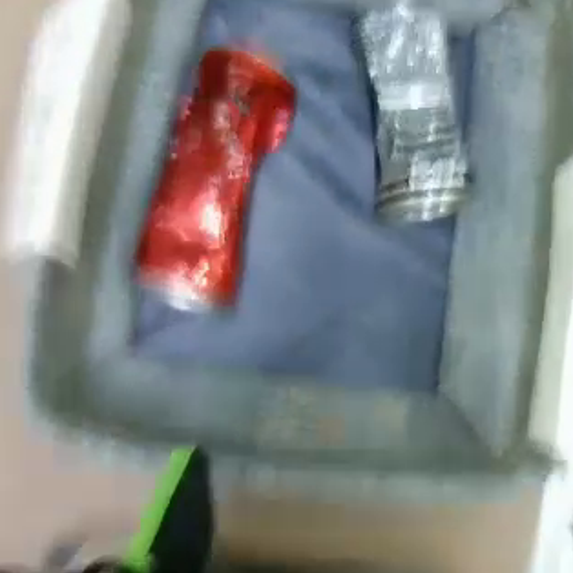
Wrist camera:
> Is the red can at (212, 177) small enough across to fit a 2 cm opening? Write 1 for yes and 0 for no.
0
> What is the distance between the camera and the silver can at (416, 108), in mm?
Around 329 mm
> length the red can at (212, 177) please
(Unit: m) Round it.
Around 0.13 m
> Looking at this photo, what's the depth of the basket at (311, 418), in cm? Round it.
Around 32 cm
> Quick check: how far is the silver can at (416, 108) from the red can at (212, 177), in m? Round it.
Around 0.11 m
